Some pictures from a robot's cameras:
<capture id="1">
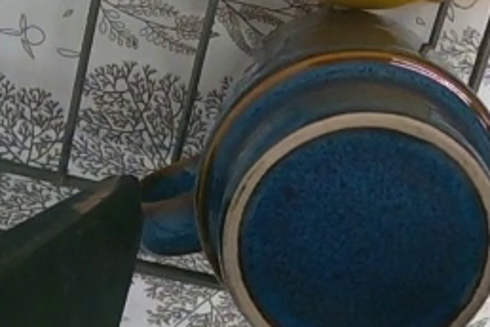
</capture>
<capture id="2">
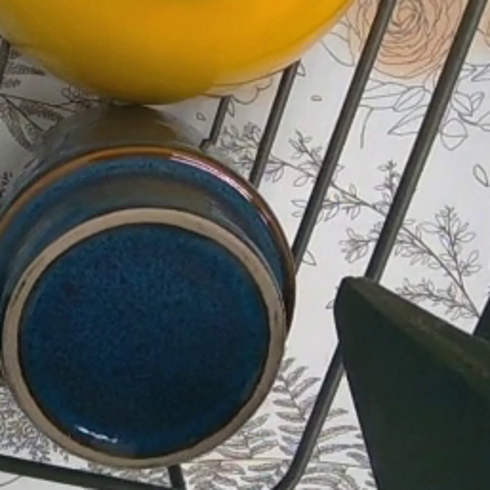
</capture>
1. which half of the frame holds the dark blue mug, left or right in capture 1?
right
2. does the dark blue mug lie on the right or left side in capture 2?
left
